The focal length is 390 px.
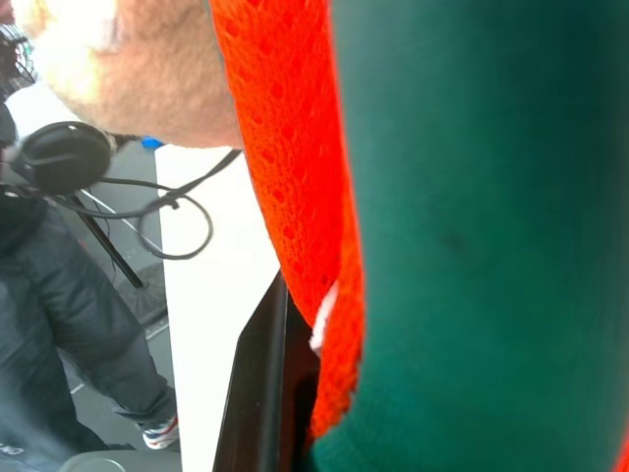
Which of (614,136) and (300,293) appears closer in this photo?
(614,136)

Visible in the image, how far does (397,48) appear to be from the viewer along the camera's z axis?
0.049 metres

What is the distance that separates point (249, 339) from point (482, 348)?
0.037 m

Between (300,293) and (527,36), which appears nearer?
(527,36)

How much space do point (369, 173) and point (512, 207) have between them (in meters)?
0.018

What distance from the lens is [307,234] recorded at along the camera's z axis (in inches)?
2.62

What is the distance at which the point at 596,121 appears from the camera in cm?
4.6

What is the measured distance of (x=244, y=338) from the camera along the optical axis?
68 mm

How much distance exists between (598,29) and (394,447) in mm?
59

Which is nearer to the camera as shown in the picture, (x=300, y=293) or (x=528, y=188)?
(x=528, y=188)

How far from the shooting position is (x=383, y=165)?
0.051m

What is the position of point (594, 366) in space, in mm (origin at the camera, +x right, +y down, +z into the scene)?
(37, 17, 50)

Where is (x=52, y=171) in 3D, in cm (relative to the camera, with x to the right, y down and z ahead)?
(-15.8, -3.9, 23.6)

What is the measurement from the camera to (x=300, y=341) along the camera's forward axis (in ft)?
0.209

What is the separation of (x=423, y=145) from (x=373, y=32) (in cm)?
1.6

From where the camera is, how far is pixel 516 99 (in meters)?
0.047

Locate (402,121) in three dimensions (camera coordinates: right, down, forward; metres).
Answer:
(0.012, -0.015, 0.050)

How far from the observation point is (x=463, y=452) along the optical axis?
53 millimetres

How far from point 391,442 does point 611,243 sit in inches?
1.54

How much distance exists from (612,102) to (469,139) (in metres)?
0.018

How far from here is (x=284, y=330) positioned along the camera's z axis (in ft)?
0.212
